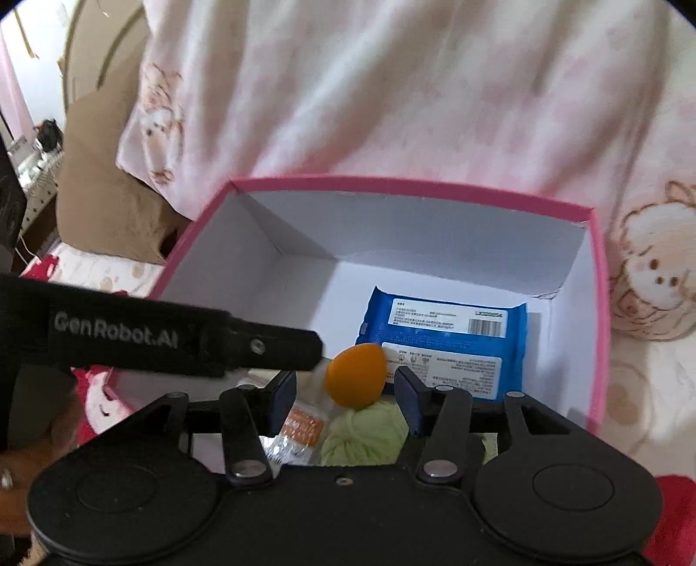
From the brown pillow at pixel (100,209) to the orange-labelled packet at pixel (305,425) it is 50 cm.
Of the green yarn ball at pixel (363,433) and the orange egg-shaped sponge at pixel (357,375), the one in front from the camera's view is the green yarn ball.
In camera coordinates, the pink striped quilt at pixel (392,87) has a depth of 18 cm.
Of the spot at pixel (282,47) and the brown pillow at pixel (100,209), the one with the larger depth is the brown pillow at pixel (100,209).
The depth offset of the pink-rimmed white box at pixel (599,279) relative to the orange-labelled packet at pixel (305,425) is -8 cm.
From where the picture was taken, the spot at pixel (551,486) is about 4 cm away.
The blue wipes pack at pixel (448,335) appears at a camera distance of 23 cm.
